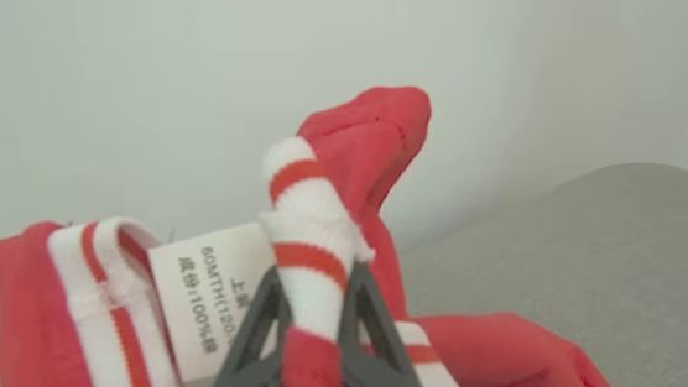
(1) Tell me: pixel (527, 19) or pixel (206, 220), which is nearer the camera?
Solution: Pixel (206, 220)
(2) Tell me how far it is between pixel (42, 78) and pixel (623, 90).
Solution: 68.7 cm
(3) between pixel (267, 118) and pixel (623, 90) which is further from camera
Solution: Pixel (623, 90)
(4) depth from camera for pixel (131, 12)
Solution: 40.1 cm
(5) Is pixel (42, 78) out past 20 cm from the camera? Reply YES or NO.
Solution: YES
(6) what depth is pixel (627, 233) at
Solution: 54.4 cm
